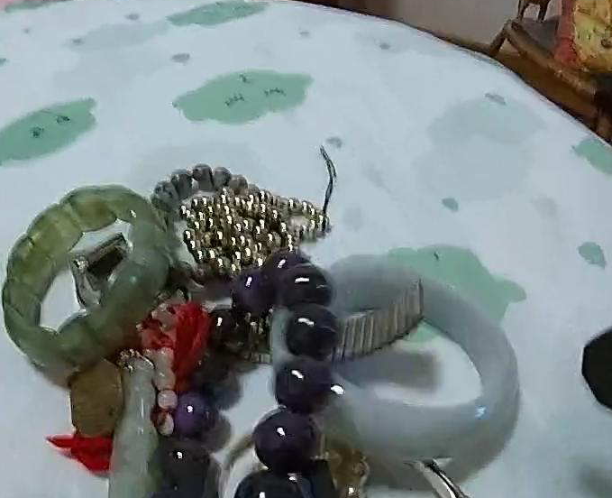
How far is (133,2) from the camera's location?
1.252 feet

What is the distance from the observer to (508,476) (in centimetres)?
13.5

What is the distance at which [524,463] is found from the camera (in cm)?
13.7

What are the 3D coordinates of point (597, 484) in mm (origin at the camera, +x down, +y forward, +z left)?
(62, 130, -84)

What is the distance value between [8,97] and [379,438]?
279mm

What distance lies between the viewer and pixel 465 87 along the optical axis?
29.3 centimetres

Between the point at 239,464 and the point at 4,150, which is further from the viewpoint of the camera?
the point at 4,150

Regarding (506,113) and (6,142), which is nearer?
(6,142)

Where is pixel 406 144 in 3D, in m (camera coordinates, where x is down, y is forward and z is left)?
(-0.049, 0.253, -0.047)

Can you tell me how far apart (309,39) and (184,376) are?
250 mm

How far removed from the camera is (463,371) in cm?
16.6

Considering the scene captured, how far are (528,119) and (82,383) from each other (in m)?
0.246

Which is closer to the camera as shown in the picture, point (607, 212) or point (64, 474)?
point (64, 474)

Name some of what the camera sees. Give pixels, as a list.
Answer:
- pale jade bangle [452,394]
- gold bead strand [253,227]
- purple bead bracelet [296,385]
- green stone bracelet [86,286]

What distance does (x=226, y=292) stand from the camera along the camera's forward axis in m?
0.177

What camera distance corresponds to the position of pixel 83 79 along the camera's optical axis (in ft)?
0.958

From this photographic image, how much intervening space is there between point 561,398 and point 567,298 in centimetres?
4.5

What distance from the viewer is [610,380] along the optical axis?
10.0 cm
